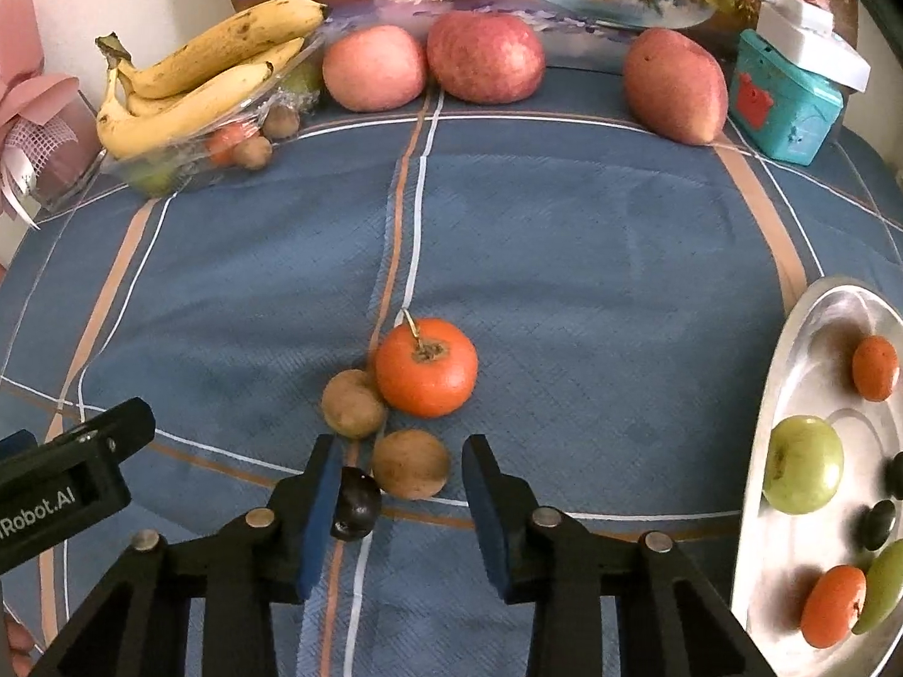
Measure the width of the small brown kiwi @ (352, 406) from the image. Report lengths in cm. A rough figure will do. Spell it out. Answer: Two centimetres.
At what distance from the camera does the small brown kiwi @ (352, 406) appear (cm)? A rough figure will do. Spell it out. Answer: Fourteen centimetres.
